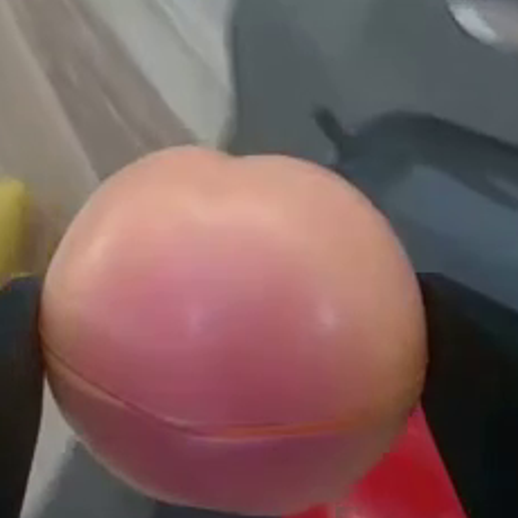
Would you mind estimating how wide the peach at pixel column 235, row 327 is? No need to be exact. Answer: 5cm
